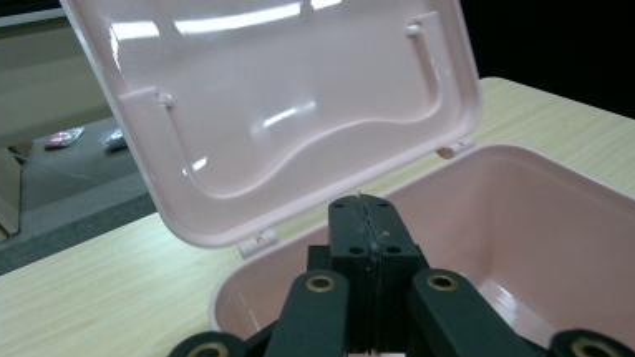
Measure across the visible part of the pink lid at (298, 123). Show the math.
Actual span ≈ 20.7 cm
Edges: (120, 123), (475, 123)
Apparent span = 475 − 120 = 355 px
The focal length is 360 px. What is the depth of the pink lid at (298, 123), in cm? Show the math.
Depth = focal length × actual span / apparent span = 360 × 20.7 / 355 = 21.0 cm
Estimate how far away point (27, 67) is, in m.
1.12
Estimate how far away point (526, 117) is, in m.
0.53
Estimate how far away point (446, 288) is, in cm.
6.9
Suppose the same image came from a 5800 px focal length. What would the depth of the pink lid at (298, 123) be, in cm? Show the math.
Depth = focal length × actual span / apparent span = 5800 × 20.7 / 355 = 338.2 cm
